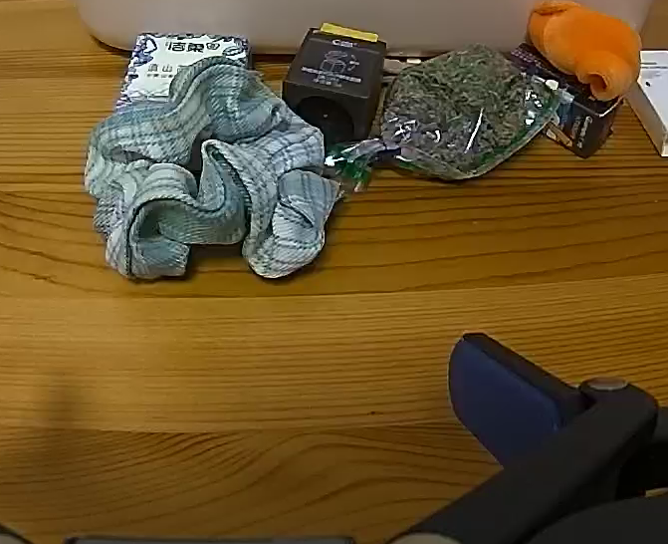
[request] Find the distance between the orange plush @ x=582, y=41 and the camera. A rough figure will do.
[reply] About 276 mm
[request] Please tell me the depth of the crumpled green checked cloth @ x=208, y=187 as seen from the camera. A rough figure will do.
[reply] About 222 mm
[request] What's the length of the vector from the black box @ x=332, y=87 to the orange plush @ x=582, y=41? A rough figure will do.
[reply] About 104 mm
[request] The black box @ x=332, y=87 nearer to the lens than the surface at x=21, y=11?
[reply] Yes
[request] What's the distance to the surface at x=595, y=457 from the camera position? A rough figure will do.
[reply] About 85 mm
